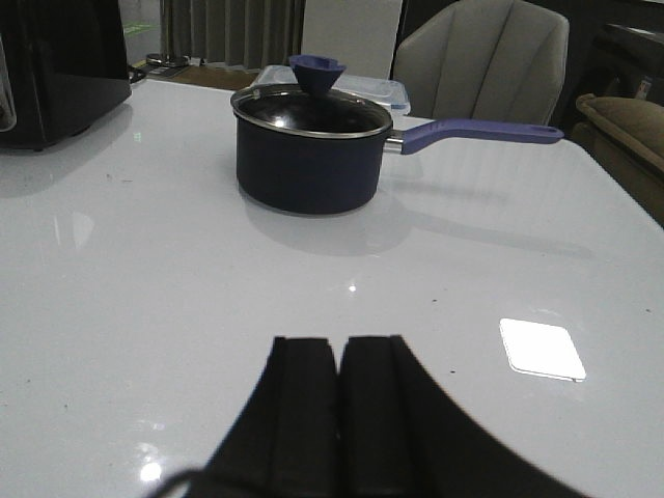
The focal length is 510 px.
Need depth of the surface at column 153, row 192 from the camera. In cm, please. 53.5 cm
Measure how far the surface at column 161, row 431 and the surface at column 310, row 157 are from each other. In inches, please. 11.3 in
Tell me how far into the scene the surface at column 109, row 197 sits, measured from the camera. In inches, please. 20.3 in
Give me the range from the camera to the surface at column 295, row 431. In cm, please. 8.3 cm
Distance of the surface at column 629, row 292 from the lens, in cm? 48.0 cm
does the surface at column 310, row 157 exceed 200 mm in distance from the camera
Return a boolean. true
